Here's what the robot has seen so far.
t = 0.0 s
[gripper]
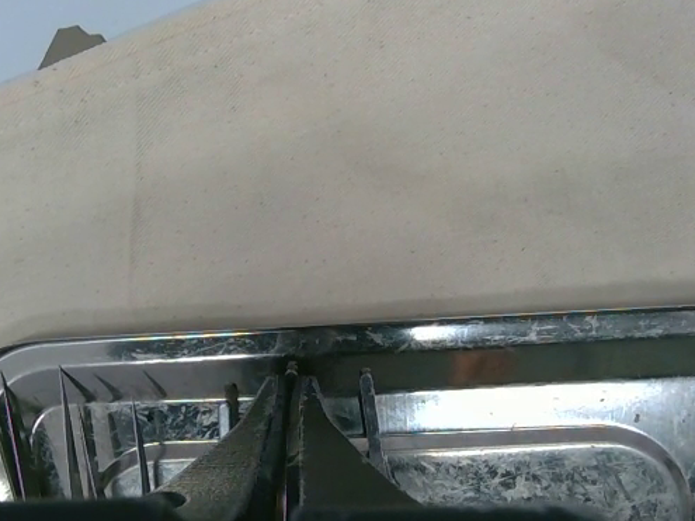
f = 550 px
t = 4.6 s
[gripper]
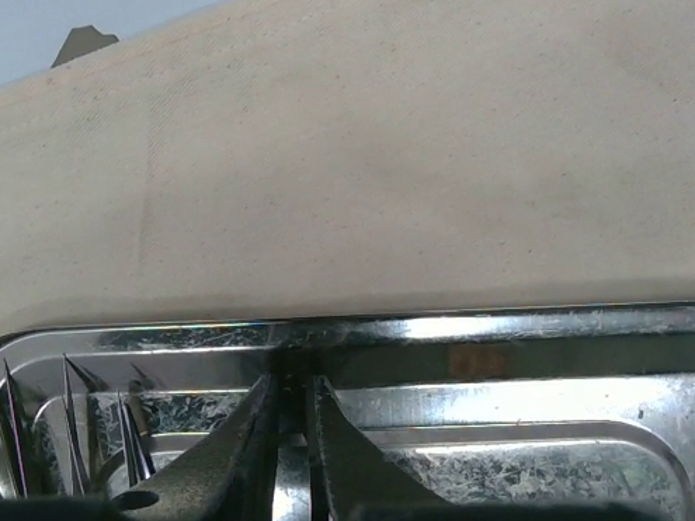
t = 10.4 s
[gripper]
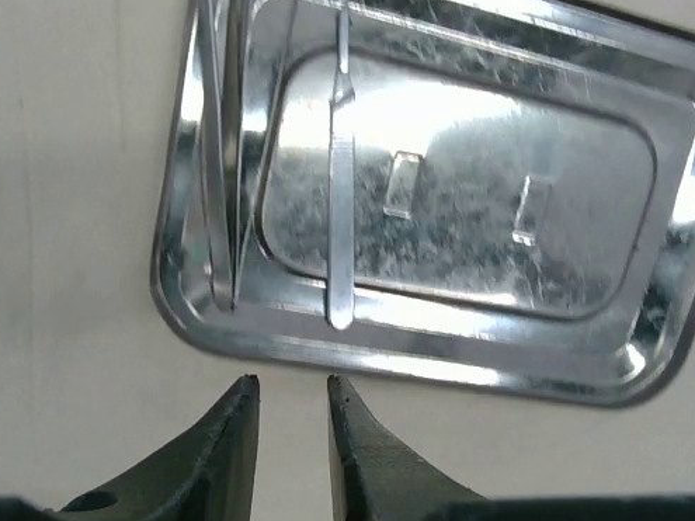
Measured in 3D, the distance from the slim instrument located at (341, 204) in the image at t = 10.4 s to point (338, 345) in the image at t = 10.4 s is 0.060 meters.
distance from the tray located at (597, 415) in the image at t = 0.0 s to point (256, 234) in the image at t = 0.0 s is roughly 0.105 meters
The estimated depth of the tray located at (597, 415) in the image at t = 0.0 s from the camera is 0.149 meters.
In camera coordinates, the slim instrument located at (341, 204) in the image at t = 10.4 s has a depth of 0.225 meters.
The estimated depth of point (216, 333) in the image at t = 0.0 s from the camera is 0.146 meters.
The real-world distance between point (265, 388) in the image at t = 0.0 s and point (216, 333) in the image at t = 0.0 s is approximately 0.025 meters.
